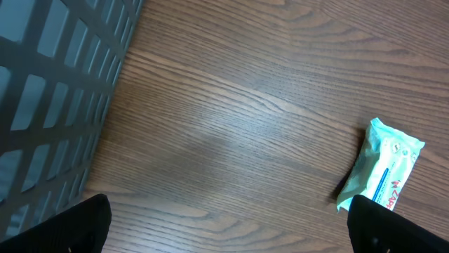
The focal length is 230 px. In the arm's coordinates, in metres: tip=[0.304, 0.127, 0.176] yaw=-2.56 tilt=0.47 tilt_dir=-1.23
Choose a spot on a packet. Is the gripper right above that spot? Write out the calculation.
Packet: pixel (390, 150)
Going straight down, the gripper lands at: (206, 153)
Offset right in the image ~ 0.221 m
Offset up in the image ~ 0.007 m
Image right, in the arm's axes = (cos(yaw), sin(yaw)) = (cos(-2.56), sin(-2.56)) = (-0.836, -0.549)
Image up, in the arm's axes = (-sin(yaw), cos(yaw)) = (0.549, -0.836)
Move = offset right * image right + offset up * image up = 0.221 * (-0.836, -0.549) + 0.007 * (0.549, -0.836) = (-0.181, -0.127) m
Goal = tip + move = (0.304, 0.127) + (-0.181, -0.127) = (0.123, 0.000) m
Distance to move = sqrt((-0.181)**2 + (-0.127)**2) = 0.221 m
Lined up (within 0.02 m)? 0.221 >= 0.02, so no
